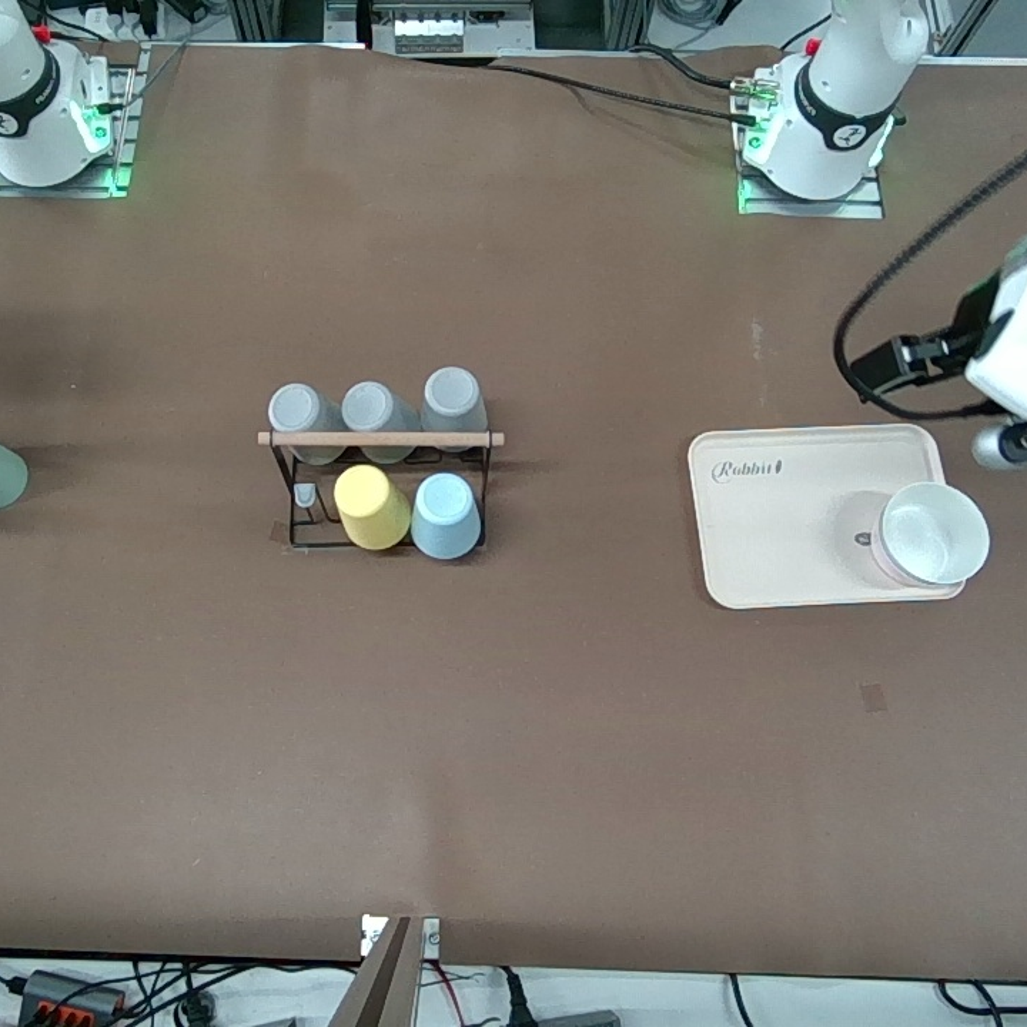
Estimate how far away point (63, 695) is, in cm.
104.8
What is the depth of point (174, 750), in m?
1.03
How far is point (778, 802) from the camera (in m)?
1.01
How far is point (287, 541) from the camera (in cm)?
111.0
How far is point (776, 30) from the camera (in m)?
2.25
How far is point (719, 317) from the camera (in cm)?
120.6
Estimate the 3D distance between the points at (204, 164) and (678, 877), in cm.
108.1
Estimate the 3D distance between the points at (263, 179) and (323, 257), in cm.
15.5
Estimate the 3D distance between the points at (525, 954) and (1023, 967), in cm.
51.4
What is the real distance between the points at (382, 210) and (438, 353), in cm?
22.1
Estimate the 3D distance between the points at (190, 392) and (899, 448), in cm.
88.2
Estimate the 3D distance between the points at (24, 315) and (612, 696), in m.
0.88
